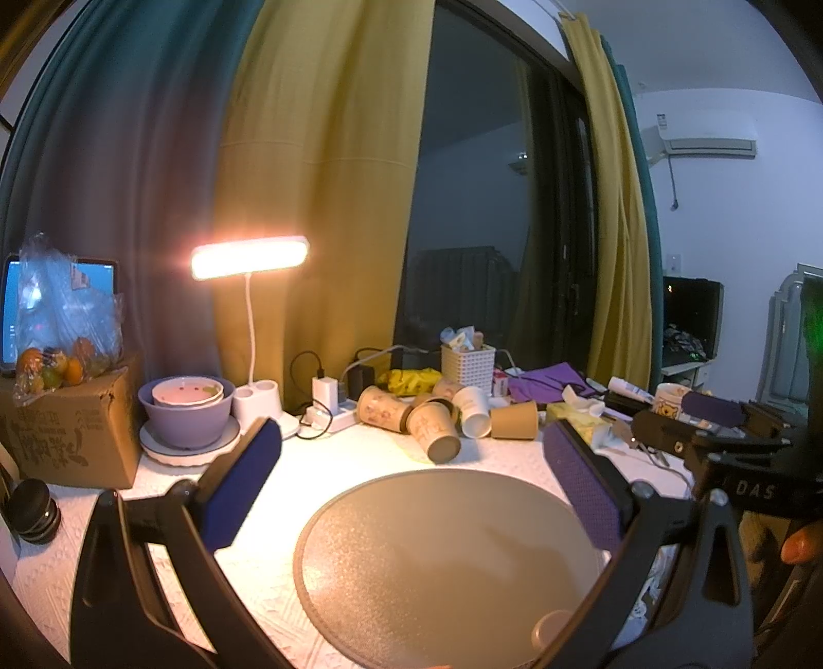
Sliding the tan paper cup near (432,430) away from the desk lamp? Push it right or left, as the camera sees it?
Right.
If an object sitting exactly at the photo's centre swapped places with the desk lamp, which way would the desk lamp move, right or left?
Right.
